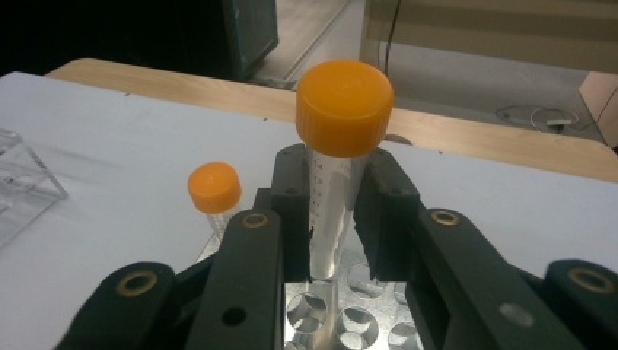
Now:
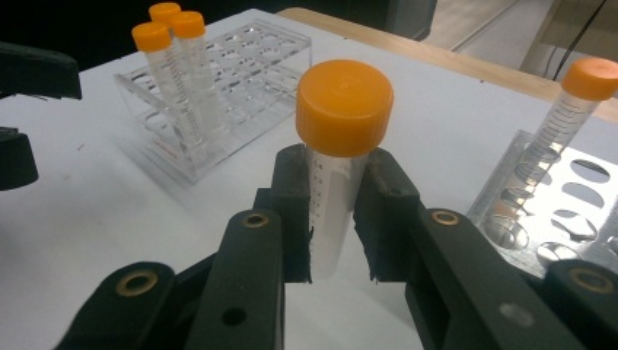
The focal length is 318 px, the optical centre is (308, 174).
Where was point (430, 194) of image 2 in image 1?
hidden
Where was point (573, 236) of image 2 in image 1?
out of view
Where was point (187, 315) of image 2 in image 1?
on the gripper
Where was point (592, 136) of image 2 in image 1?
hidden
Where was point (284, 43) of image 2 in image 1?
out of view
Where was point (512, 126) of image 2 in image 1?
hidden
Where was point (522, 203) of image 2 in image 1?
hidden
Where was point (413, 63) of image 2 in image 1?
[197, 112]
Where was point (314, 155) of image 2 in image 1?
on the gripper
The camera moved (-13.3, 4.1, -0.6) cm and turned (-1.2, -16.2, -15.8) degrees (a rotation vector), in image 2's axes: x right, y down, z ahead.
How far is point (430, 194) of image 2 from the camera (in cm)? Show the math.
Same point in image 1: hidden, so can't triangulate
Depth by eye ≈ 25.8 cm
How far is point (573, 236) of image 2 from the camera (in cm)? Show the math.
Same point in image 1: out of view, so can't triangulate
Depth by eye ≈ 14.2 cm
